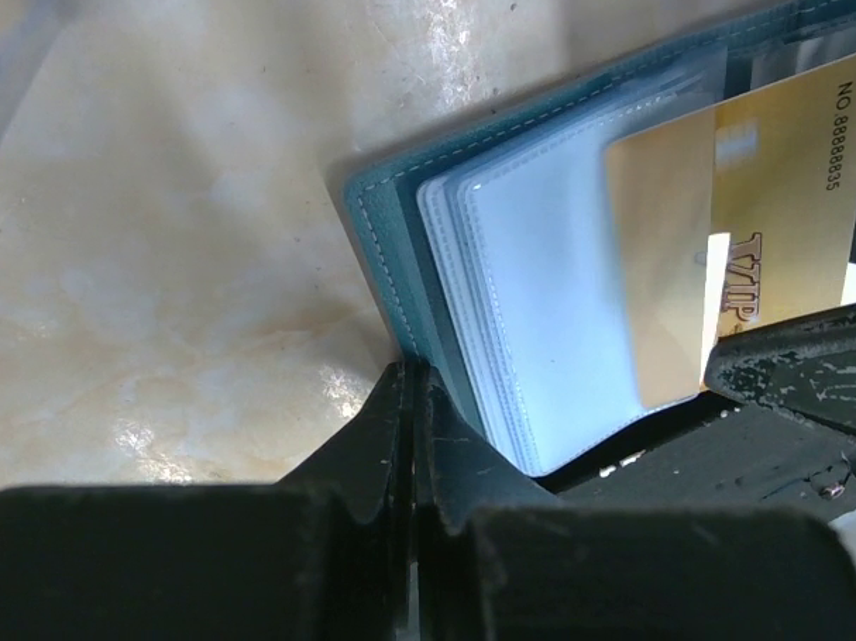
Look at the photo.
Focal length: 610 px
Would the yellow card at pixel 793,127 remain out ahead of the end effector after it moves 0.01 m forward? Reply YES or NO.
YES
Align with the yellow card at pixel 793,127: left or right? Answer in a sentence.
To line up with the yellow card at pixel 793,127, the gripper must shift right.
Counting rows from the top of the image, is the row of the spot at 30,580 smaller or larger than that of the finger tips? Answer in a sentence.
The row number is larger for the spot at 30,580.
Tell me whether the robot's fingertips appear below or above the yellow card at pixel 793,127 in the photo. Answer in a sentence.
In the photo, the robot's fingertips are below the yellow card at pixel 793,127.
